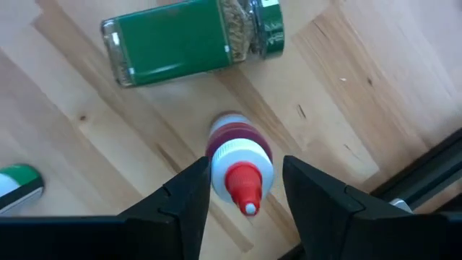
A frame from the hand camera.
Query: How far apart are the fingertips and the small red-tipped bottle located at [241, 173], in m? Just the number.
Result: 0.015
